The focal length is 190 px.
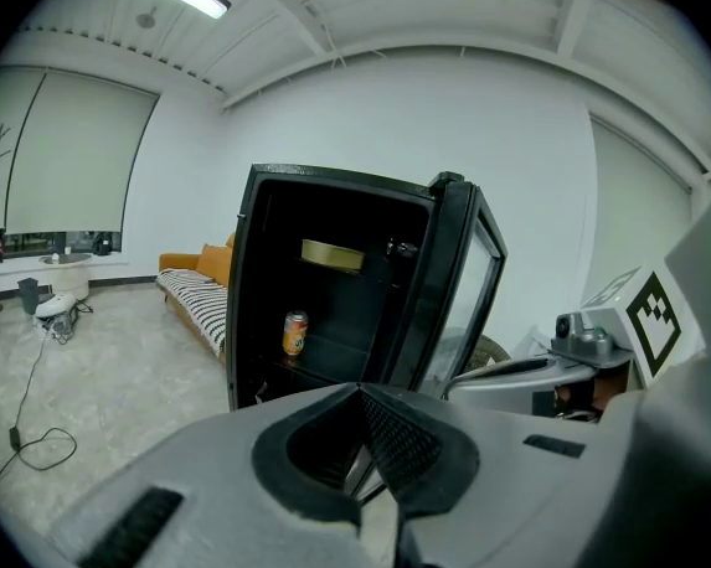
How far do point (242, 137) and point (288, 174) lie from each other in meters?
2.25

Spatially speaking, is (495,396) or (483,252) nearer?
(495,396)

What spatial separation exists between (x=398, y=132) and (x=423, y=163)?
0.27 m

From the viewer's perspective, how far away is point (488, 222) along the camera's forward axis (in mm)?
263

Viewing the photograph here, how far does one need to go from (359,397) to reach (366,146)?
4.245 ft

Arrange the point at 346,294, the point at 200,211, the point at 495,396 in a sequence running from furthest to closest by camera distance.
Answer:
the point at 200,211 > the point at 346,294 > the point at 495,396

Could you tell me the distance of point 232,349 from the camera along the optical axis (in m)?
0.36

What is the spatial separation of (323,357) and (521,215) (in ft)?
3.82

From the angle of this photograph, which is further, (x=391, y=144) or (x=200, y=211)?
(x=200, y=211)

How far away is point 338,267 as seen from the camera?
43.4cm

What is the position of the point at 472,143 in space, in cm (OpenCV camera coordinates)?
(63.5, -78.4, 79.8)

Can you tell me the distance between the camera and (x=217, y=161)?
173.1cm

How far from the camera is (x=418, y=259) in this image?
0.28m

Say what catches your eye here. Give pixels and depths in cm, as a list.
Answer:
- orange can (295, 335): 48.0 cm

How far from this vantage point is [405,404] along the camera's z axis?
75 mm

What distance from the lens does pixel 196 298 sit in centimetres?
109.3

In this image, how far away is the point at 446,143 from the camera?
84.7cm

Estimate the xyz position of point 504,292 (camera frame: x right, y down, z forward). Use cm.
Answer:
(77.5, 3.4, 82.3)
